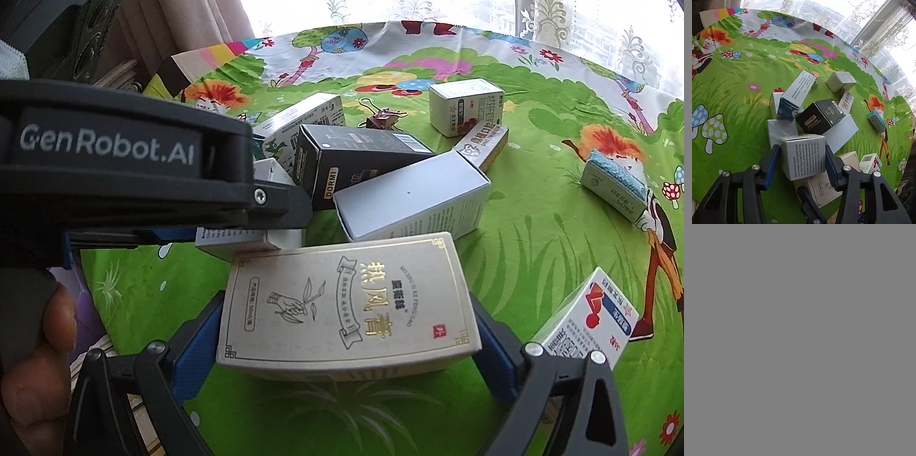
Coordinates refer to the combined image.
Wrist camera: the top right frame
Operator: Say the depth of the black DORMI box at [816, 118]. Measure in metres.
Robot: 0.129 m
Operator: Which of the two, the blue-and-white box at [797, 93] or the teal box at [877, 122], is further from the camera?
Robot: the teal box
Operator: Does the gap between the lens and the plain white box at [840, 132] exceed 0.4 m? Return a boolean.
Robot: false
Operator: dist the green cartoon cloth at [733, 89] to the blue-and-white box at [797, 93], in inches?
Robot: 5.2 in
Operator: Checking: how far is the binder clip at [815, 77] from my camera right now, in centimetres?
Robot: 15.7 cm
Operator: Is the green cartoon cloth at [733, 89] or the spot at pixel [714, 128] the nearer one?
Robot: the spot at pixel [714, 128]
